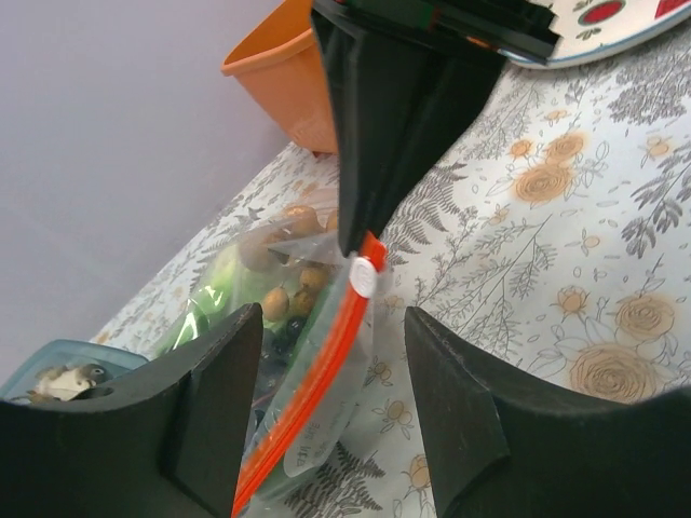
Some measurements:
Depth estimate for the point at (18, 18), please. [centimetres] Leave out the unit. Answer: 51.2
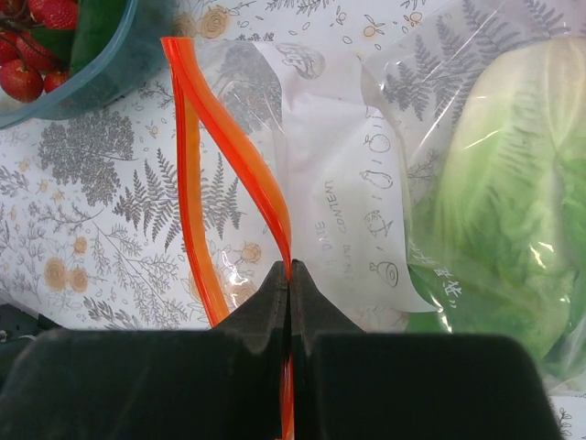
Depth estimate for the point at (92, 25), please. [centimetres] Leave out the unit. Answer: 28.4
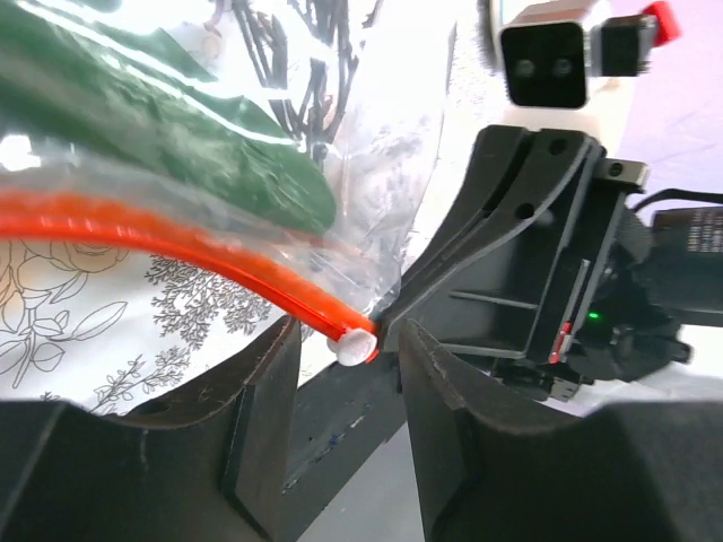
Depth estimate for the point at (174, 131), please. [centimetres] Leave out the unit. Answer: 14.8
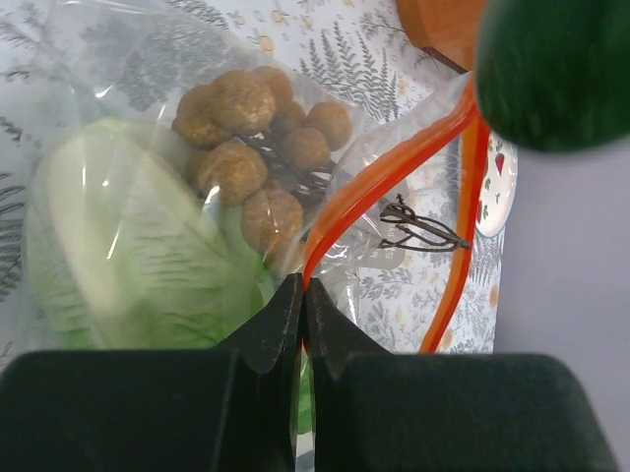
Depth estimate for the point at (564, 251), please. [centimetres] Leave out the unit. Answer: 63.9
